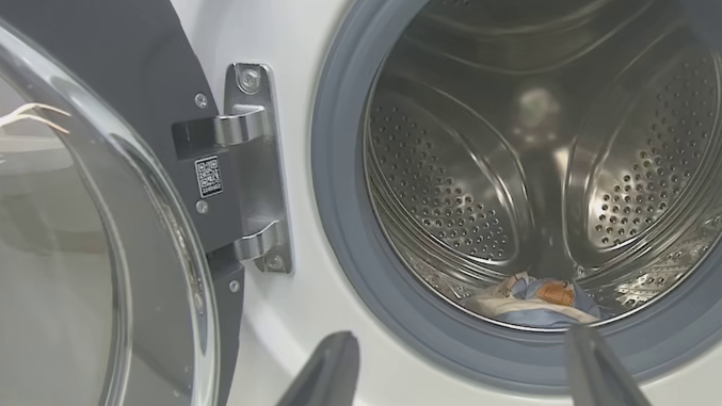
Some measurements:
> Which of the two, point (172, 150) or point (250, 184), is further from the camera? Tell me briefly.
Point (250, 184), by depth.
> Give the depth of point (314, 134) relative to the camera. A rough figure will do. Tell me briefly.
Looks like 36 cm.
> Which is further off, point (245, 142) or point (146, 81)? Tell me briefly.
Point (245, 142) is deeper.
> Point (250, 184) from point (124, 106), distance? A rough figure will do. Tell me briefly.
approx 11 cm
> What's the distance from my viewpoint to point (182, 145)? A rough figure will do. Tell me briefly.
31 cm from the camera.
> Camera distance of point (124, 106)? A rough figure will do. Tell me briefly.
Depth: 27 cm.
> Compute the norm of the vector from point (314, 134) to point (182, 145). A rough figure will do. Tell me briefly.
They're about 8 cm apart.
